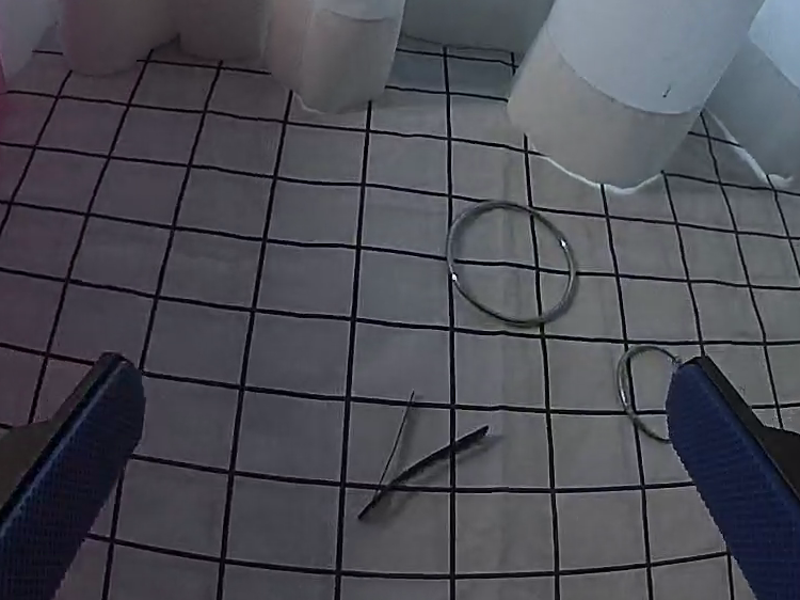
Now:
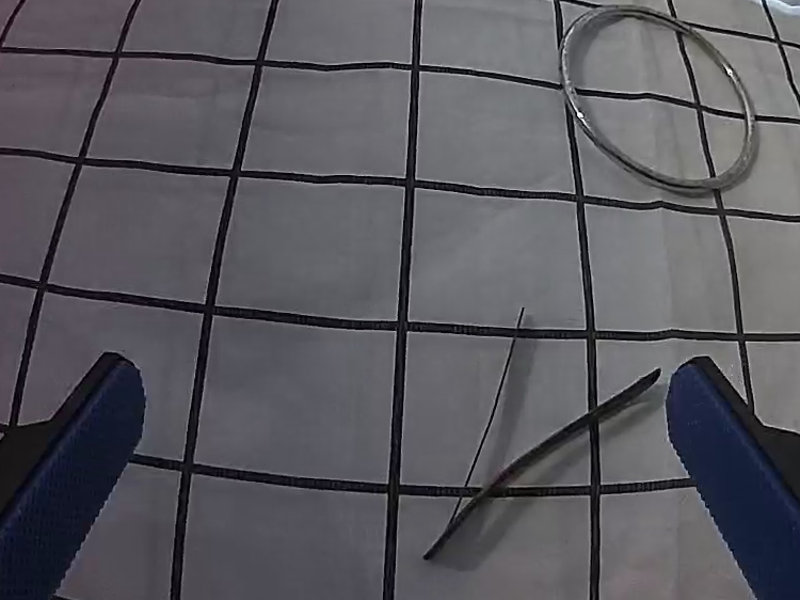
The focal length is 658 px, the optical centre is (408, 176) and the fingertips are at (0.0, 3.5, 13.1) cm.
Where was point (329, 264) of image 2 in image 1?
[306, 363]
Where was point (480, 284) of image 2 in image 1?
[391, 377]
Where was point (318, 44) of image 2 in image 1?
[299, 228]
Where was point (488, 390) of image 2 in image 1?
[393, 433]
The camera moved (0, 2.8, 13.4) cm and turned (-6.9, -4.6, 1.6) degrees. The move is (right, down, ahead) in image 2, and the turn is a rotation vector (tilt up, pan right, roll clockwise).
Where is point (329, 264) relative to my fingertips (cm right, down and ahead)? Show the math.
Match in image 1: (306, 363)
Lens distortion: too large to triangulate
Estimated depth ~ 16.2 cm
Right of the camera = (x - centre x) * depth / focal length = (329 - 408) * 16.2 / 658 = -1.9 cm
Down from the camera = (y - centre y) * depth / focal length = (264 - 176) * 16.2 / 658 = 2.2 cm
Offset = (right, down, depth) - fingertips = (-1.9, 2.2, 16.2) - (0.0, 3.5, 13.1) = (-1.9, -1.3, 3.1) cm
Would closing now pinch that exact spot? no
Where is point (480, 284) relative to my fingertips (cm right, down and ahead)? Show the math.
Match in image 1: (391, 377)
Lens distortion: small
With the camera's turn undone = (391, 377) rotated by (6.9, 4.6, -1.6) degrees = (448, 293)
Parallax in x = 448 - 480 = -32 px
Pixels from centre = 448 - 408 = 40 px
Depth = (focal length * move right - pixels from centre * move ahead) / parallax = (658 * 0 - 40 * 13.4) / (-32) = (0 - 536) / (-32) = -536 / (-32) = 16.8 cm
Right of the camera = (x - centre x) * depth / focal length = (480 - 408) * 16.8 / 658 = 1.8 cm
Down from the camera = (y - centre y) * depth / focal length = (284 - 176) * 16.8 / 658 = 2.8 cm
Offset = (right, down, depth) - fingertips = (1.8, 2.8, 16.8) - (0.0, 3.5, 13.1) = (1.8, -0.7, 3.7) cm
Would closing now pinch that exact spot? no
